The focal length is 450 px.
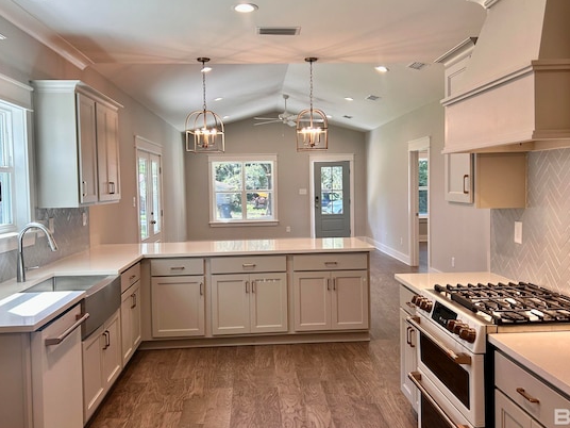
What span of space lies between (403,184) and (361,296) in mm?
4392

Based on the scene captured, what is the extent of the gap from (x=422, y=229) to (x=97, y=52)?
28.5 ft

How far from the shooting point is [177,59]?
13.0ft

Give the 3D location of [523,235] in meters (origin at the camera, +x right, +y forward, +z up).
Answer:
(1.33, 2.49, -0.12)

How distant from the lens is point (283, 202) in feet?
33.4

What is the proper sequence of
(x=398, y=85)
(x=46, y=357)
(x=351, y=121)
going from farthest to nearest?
(x=351, y=121) > (x=398, y=85) > (x=46, y=357)

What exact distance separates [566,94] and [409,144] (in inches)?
231

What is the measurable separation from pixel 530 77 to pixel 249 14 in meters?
1.91

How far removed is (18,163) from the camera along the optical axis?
307 cm

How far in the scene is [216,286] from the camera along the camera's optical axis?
3863 millimetres

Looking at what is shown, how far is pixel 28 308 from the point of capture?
84.3 inches

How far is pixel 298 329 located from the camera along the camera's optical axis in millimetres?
3950

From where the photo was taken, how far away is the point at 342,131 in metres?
10.3

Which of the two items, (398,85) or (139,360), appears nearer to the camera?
(139,360)

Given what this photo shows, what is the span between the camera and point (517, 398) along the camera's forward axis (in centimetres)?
153

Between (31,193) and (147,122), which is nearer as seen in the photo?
(31,193)

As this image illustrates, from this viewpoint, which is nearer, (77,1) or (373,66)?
(77,1)

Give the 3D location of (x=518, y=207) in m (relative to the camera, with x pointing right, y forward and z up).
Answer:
(1.30, 2.48, 0.04)

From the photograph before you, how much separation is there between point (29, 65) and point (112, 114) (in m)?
0.88

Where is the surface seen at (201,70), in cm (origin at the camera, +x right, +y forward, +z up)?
(-95, 503, 163)

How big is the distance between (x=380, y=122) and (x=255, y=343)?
6.09 m

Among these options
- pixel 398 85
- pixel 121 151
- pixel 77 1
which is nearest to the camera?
pixel 77 1

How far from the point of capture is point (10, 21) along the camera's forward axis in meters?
2.88
